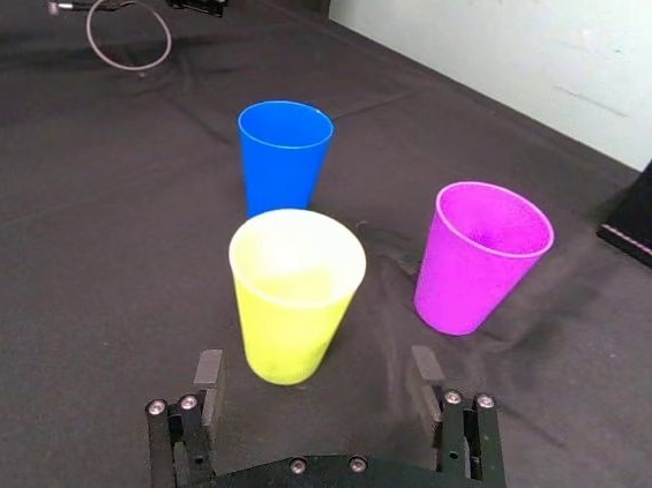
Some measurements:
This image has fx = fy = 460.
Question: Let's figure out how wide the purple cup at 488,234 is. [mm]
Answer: Around 57 millimetres.

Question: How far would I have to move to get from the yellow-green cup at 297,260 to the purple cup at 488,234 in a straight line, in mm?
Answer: Around 130 millimetres.

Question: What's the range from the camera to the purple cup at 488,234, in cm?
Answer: Around 28.8 centimetres.

